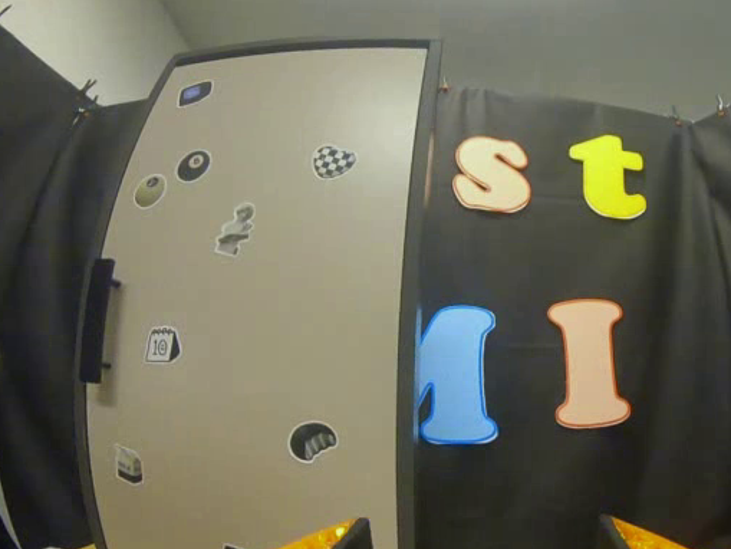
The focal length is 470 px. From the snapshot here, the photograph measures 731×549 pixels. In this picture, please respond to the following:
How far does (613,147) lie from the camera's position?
101.7cm

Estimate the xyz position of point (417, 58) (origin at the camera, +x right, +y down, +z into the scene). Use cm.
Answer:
(4.6, -31.0, 51.9)

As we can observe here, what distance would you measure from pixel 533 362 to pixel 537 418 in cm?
14.2

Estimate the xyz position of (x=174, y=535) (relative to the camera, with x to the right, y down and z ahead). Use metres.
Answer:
(-0.233, 0.301, 0.397)

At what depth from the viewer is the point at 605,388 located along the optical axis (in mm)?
831

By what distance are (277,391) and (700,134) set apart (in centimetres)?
120.0

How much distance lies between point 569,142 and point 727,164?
412 mm

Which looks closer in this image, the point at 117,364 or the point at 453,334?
the point at 117,364

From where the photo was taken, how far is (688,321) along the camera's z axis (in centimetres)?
77.5

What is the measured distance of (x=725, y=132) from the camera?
82.0 cm

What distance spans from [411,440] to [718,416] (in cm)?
72.9

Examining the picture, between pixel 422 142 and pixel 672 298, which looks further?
pixel 672 298

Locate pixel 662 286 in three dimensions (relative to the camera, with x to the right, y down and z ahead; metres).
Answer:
(0.649, 0.014, 0.855)

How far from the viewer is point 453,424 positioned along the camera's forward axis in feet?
2.812

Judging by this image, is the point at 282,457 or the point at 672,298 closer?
the point at 282,457

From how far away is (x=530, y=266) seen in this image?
0.994 m

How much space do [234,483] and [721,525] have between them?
90.8 centimetres

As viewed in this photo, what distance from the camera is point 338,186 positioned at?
0.476 m

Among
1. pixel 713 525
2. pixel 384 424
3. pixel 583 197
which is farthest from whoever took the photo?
pixel 583 197

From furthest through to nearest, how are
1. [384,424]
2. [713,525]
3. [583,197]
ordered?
[583,197]
[713,525]
[384,424]

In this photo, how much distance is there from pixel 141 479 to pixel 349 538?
0.414m

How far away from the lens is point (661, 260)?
875mm

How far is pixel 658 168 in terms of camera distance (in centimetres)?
95.7
